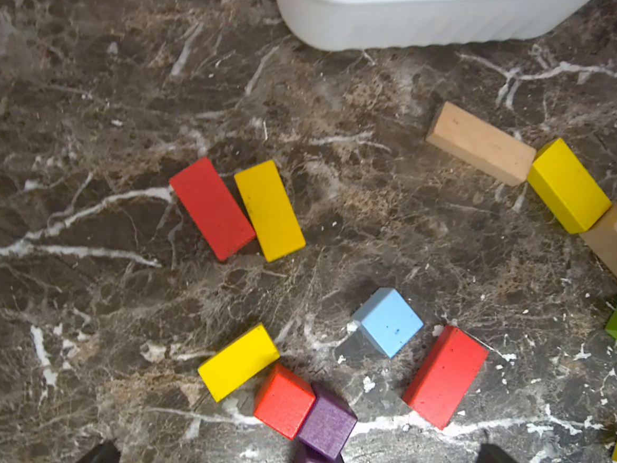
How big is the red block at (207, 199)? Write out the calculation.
True span ~ 6.1 cm
Endpoints: (187, 168), (239, 249)
Span in the image = sqrt((239 - 187)**2 + (249 - 168)**2) = 96 px
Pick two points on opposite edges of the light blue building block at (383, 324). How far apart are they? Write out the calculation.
True span ~ 3.2 cm
Endpoints: (369, 339), (406, 302)
Span in the image = sqrt((406 - 369)**2 + (339 - 302)**2) = 52 px
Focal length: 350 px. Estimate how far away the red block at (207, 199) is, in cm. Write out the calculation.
Depth = focal length * true span / span in the image = 350 * 6.1 / 96 = 22.2 cm
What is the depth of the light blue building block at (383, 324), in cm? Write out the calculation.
Depth = focal length * true span / span in the image = 350 * 3.2 / 52 = 21.5 cm
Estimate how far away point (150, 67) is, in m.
0.250
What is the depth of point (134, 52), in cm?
25.0
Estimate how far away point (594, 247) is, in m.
0.263
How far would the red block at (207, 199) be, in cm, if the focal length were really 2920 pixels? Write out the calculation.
Depth = focal length * true span / span in the image = 2920 * 6.1 / 96 = 185.5 cm
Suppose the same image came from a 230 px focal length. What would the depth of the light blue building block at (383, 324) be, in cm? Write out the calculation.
Depth = focal length * true span / span in the image = 230 * 3.2 / 52 = 14.2 cm
